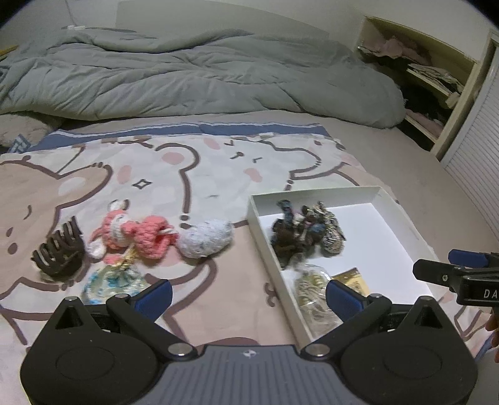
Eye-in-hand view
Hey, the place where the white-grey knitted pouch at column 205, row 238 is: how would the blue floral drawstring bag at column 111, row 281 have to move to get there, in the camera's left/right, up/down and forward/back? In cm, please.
10.3 to the right, then 4.9 up, then 6.8 forward

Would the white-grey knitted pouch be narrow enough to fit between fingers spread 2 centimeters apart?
no

